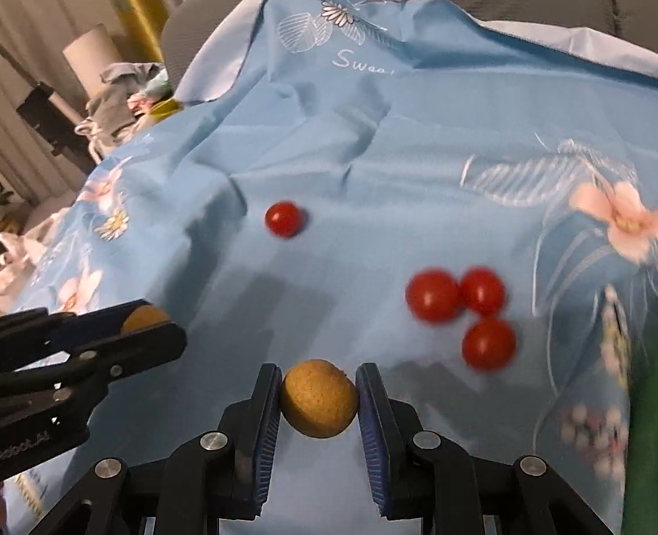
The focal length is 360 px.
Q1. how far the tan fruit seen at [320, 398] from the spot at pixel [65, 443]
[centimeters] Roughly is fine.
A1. 8 cm.

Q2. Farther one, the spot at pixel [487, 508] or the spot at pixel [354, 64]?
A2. The spot at pixel [354, 64].

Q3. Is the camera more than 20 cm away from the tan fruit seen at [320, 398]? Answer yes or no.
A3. No.

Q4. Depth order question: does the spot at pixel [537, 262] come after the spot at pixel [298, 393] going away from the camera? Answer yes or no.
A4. Yes.

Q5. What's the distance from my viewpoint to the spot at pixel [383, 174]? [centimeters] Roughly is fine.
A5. 25 cm.

